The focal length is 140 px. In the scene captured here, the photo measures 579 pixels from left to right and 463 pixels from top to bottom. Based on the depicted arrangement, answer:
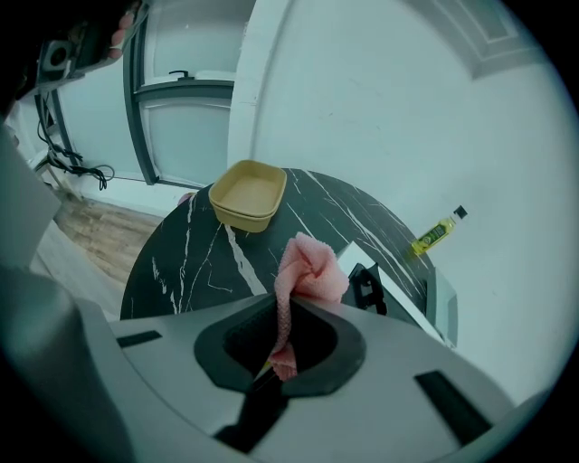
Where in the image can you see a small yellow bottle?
[435, 234]

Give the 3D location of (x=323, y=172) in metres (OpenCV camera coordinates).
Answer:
(0.196, -0.303, 0.702)

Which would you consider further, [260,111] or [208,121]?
[208,121]

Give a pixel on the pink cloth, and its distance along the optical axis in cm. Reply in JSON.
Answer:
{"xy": [308, 269], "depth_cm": 10.4}

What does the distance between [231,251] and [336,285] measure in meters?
0.170

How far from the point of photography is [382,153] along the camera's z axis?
0.584 metres

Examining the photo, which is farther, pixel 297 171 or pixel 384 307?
pixel 297 171

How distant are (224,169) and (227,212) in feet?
3.298

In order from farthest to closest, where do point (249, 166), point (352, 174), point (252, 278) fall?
point (352, 174) → point (249, 166) → point (252, 278)

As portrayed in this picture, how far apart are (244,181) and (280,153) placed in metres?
0.423

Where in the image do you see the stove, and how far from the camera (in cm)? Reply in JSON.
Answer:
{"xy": [373, 286], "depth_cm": 12.8}

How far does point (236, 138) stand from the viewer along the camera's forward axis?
0.541 m

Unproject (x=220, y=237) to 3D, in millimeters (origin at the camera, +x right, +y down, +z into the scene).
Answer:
(-115, 17, 219)

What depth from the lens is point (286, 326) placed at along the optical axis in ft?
0.298

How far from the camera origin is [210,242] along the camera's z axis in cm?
20.8

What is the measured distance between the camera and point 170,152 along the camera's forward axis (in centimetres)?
85.3

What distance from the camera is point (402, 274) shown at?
0.927 ft

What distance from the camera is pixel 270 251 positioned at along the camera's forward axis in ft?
0.755

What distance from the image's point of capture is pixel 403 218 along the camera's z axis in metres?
0.695

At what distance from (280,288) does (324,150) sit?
0.696 m
